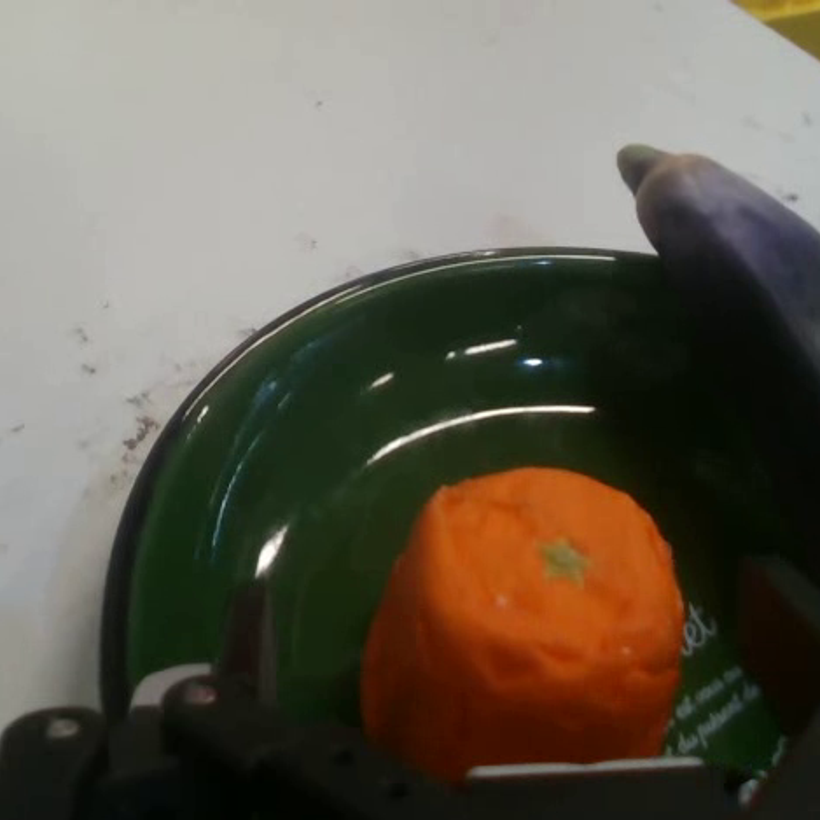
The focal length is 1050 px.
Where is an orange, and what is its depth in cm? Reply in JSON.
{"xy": [523, 618], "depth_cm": 17.7}
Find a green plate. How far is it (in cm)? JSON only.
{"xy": [182, 525], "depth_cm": 21.7}
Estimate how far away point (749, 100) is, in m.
0.418
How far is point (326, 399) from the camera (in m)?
0.257
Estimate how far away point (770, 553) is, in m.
0.245
